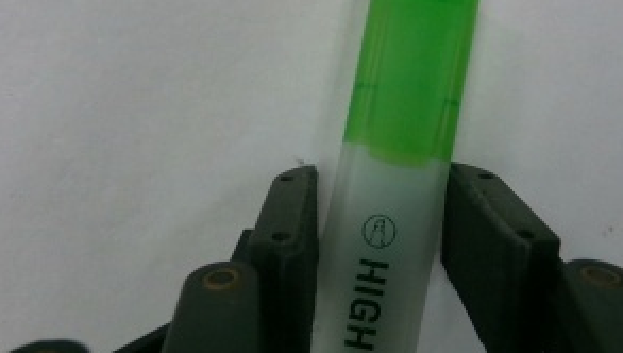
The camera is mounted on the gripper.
Looking through the camera, the green-capped highlighter located at (x=411, y=75) is about 10 cm away.
Point (x=137, y=324) has a depth from the camera of 11 cm.
Between point (x=502, y=281) and point (x=292, y=90), the one more in the foreground is point (x=502, y=281).
The depth at point (x=30, y=332) is 12 cm.
